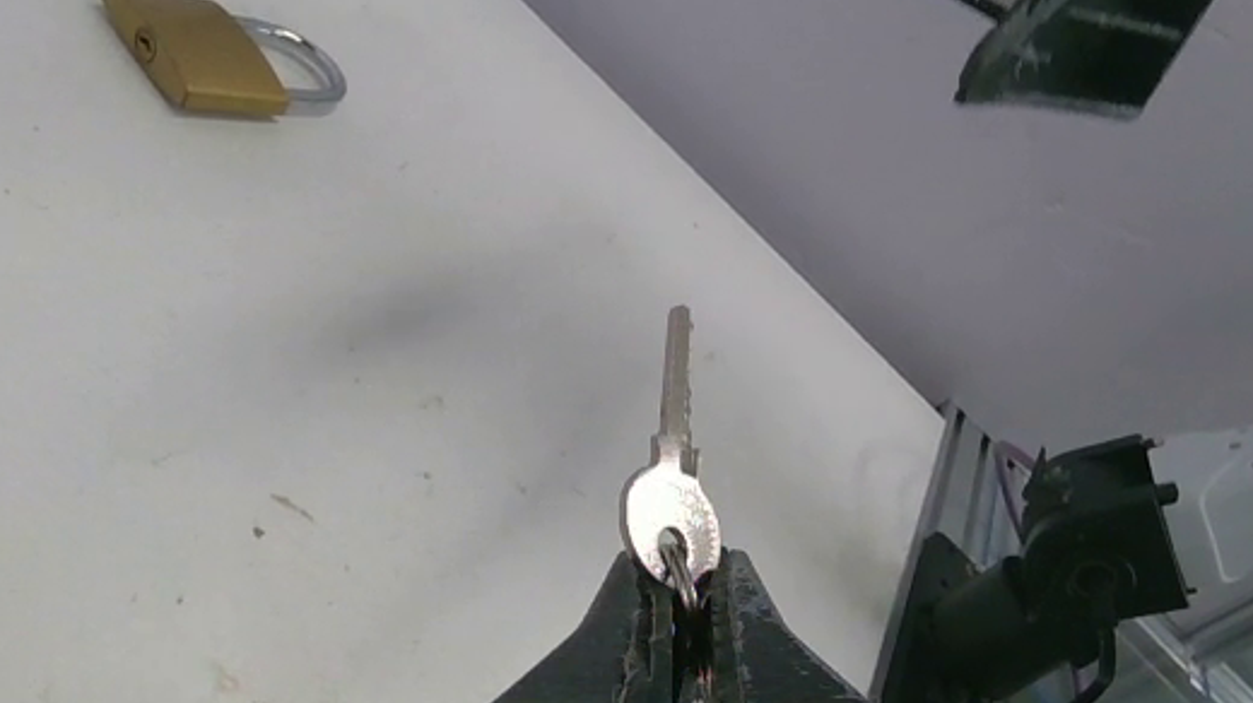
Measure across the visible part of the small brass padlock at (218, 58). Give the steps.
Physical size ≈ 10.0 cm
Opposite edges: (124, 40), (343, 84)
Size in pixels = √((343 − 124)² + (84 − 40)²) = 223 px
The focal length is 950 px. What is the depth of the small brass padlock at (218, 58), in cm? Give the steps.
Distance from the camera = focal length × physical size ÷ size in pixels = 950 × 10.0 ÷ 223 = 42.6 cm
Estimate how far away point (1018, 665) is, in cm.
47.5
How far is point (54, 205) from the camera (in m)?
0.325
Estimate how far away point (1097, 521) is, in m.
0.429
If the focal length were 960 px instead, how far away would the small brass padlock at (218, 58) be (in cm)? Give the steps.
Distance from the camera = focal length × physical size ÷ size in pixels = 960 × 10.0 ÷ 223 = 43.0 cm
